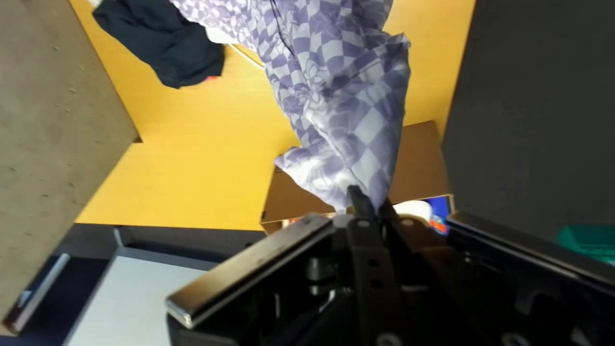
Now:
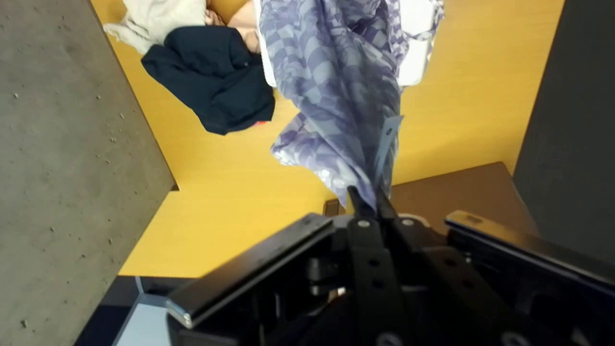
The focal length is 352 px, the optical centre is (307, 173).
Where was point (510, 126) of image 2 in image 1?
[440, 88]
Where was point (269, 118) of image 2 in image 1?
[219, 74]
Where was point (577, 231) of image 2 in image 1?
[524, 193]
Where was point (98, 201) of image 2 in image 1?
[59, 147]
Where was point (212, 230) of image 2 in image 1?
[177, 182]
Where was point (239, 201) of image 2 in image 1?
[200, 154]
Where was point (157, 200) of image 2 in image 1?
[120, 150]
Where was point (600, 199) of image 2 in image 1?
[546, 164]
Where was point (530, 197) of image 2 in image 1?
[483, 160]
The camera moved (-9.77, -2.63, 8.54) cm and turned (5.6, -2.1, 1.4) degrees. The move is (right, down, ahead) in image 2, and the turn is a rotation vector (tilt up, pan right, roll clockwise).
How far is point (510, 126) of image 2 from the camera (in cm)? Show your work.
In image 1: (440, 88)
Lens distortion: small
With the camera's turn undone = (440, 88) rotated by (-5.6, 2.1, -1.4) degrees = (451, 119)
Disparity in x = 451 - 510 = -59 px
Pixels from centre = 451 - 307 = 144 px
Depth = (focal length · move right - pixels from centre · move ahead) / disparity = (352 · (-9.77) - 144 · 8.54) / (-59) = (-3439.04 - 1229.76) / (-59) = -4668.8 / (-59) = 79.1 cm
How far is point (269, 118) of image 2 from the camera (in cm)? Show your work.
In image 1: (219, 74)
Lens distortion: small
With the camera's turn undone = (219, 74) rotated by (-5.6, 2.1, -1.4) degrees = (232, 113)
Disparity in x = 232 - 269 = -37 px
Pixels from centre = 232 - 307 = -75 px
Depth = (focal length · move right - pixels from centre · move ahead) / disparity = (352 · (-9.77) - (-75) · 8.54) / (-37) = (-3439.04 - (-640.5)) / (-37) = -2798.54 / (-37) = 75.6 cm
